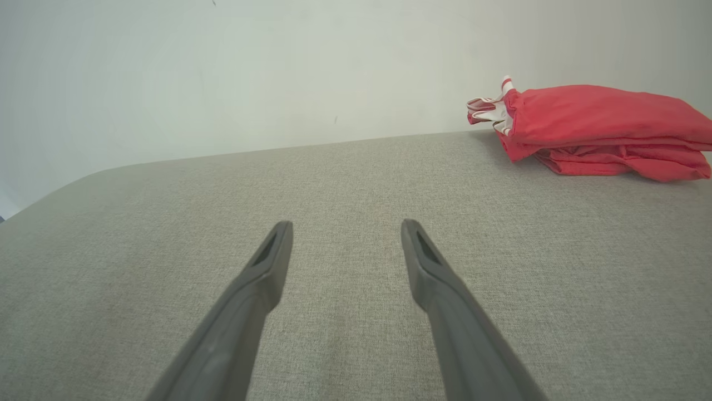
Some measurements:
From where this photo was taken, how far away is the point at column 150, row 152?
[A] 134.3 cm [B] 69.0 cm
[B] 69.0 cm
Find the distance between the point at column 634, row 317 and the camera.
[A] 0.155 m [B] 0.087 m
[A] 0.155 m
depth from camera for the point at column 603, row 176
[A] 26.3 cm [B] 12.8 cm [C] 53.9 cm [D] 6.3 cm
[A] 26.3 cm
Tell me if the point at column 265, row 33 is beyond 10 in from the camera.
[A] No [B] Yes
[B] Yes
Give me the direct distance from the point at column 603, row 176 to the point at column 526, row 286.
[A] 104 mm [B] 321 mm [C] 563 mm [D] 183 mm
[D] 183 mm
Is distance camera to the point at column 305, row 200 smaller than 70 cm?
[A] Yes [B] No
[A] Yes
